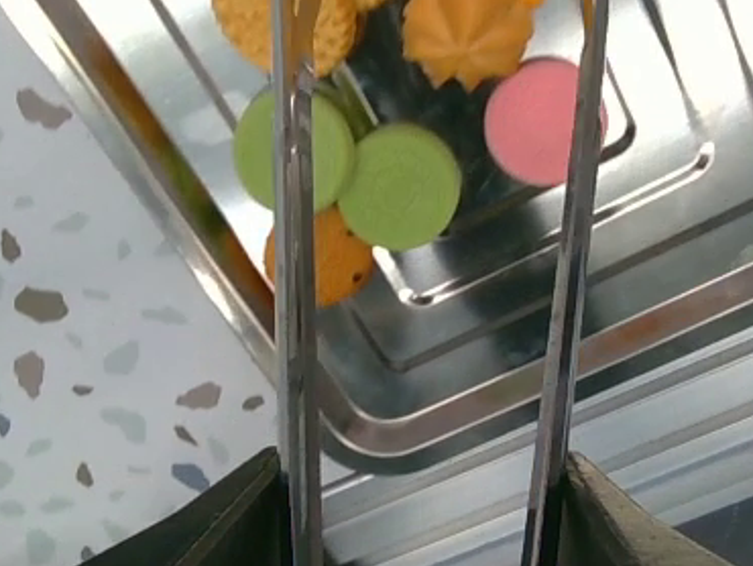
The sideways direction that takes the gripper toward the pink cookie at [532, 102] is right.
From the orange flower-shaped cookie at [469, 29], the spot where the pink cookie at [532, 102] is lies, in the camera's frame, 2.2cm to the right, 1.6cm down and 2.6cm forward.
